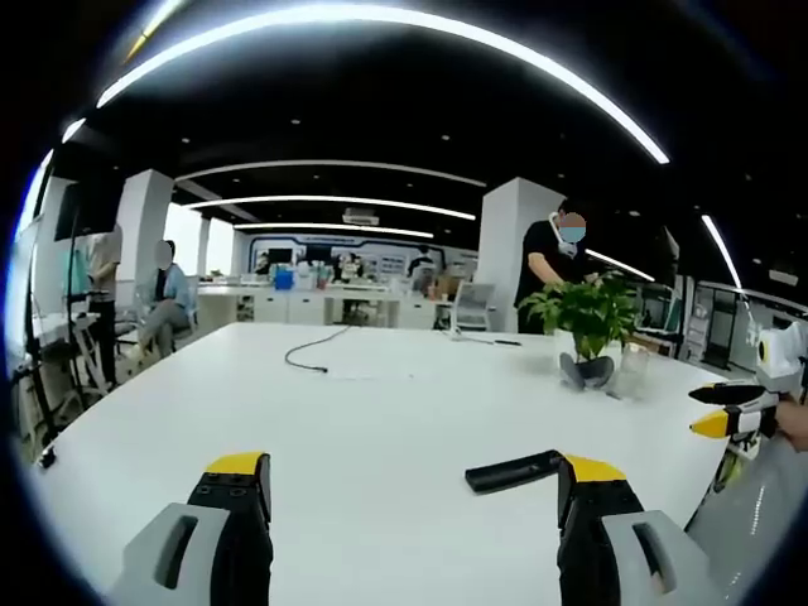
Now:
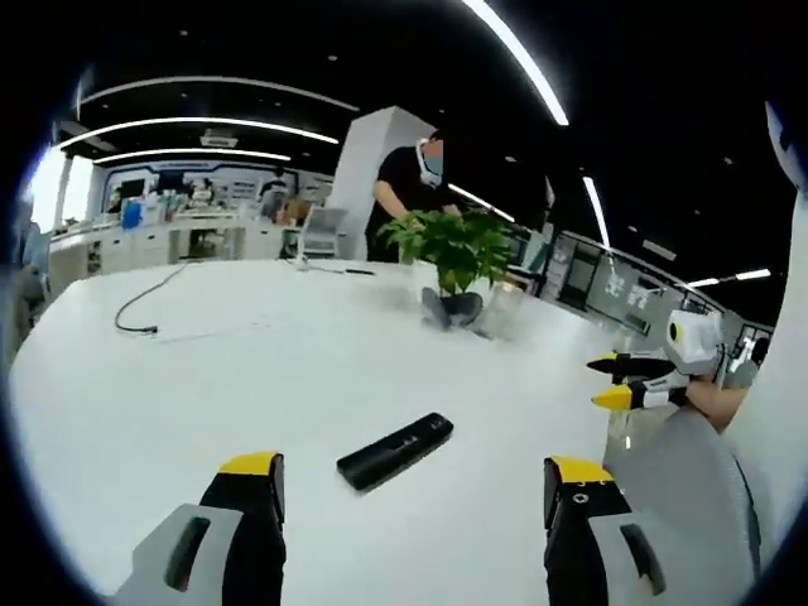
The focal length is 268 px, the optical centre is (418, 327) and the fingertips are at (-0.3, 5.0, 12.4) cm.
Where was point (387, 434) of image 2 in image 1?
[511, 459]
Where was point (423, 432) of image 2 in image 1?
[542, 462]
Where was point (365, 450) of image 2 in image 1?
[490, 467]
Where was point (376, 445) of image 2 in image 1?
[500, 465]
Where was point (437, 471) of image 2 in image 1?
[548, 492]
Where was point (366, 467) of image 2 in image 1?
[489, 479]
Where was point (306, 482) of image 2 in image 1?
[437, 483]
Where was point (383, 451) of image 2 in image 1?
[505, 470]
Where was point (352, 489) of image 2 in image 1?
[474, 493]
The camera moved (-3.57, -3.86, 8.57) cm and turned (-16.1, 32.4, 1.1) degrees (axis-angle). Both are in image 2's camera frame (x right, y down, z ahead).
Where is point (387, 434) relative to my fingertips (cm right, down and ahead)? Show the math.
In image 1: (511, 459)
Lens distortion: too large to triangulate
Depth ≈ 29.2 cm
Right of the camera ≈ -3.7 cm
Down from the camera ≈ 12.4 cm
From the fingertips = (right, down, depth) - fingertips = (-3.7, 12.4, 29.2) - (-0.3, 5.0, 12.4) = (-3.4, 7.4, 16.8) cm
Would the fingertips close on that exact spot? no
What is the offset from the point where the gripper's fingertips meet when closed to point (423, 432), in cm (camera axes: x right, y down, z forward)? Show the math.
In image 1: (542, 462)
Lens distortion: too large to triangulate
Depth ≈ 28.7 cm
Right of the camera ≈ 0.5 cm
Down from the camera ≈ 11.9 cm
From the fingertips = (right, down, depth) - fingertips = (0.5, 11.9, 28.7) - (-0.3, 5.0, 12.4) = (0.8, 6.9, 16.3) cm
Would the fingertips close on that exact spot? no
